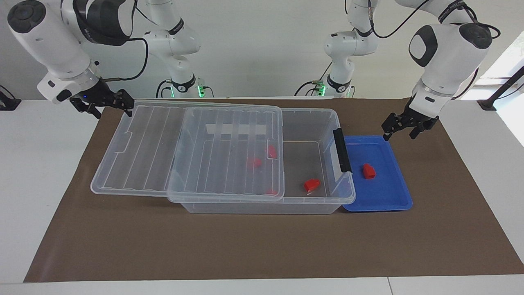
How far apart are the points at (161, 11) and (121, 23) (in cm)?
49.8
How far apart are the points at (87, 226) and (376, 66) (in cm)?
196.6
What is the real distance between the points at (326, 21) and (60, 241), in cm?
171.4
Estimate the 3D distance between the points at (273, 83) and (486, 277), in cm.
160.7
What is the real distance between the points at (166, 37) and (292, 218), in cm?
90.8
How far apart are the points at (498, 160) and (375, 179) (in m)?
0.571
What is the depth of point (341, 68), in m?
1.212
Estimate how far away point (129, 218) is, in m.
0.888
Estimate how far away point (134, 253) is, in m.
0.822
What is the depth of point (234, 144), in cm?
86.6
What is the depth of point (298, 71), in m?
1.879
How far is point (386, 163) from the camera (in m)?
1.031
